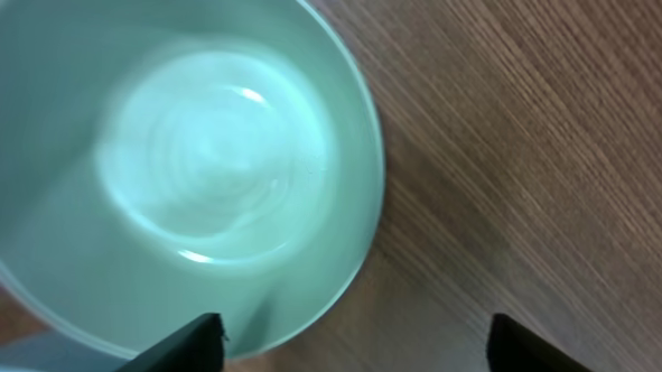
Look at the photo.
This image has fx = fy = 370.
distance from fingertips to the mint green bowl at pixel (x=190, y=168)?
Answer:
100 mm
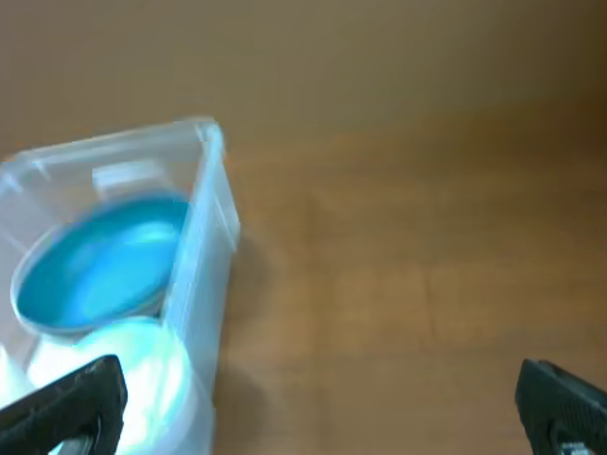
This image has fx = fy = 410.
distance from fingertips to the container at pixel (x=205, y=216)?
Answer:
310 mm
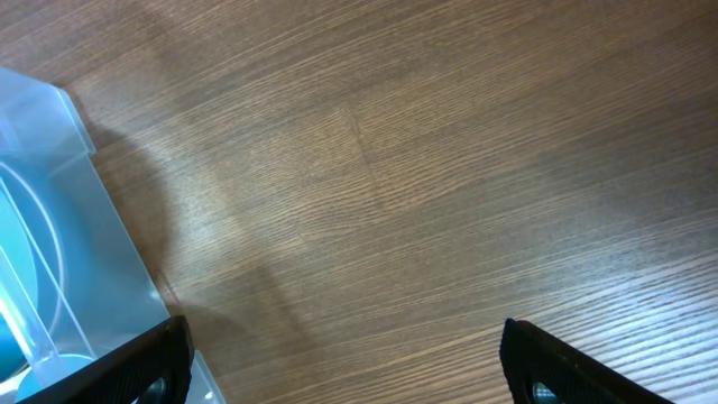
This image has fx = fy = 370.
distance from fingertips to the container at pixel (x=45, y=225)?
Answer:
282 mm
